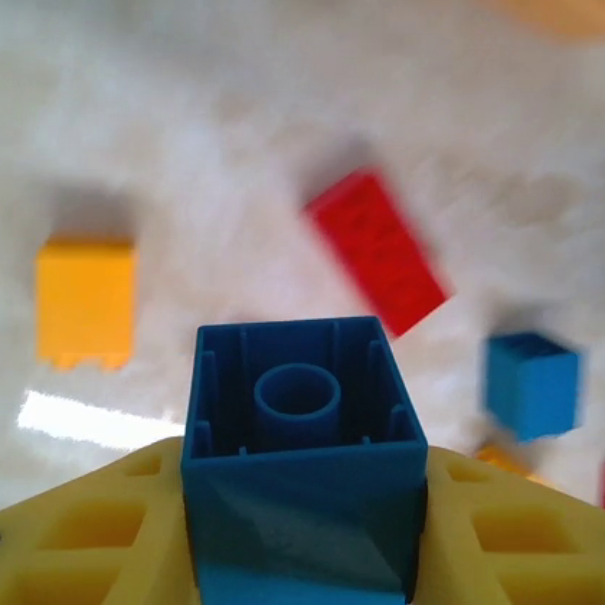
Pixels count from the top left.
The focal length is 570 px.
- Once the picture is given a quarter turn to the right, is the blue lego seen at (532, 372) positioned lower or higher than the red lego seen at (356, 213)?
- lower
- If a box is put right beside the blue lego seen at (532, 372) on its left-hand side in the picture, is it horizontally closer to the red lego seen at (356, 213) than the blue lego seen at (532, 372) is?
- yes
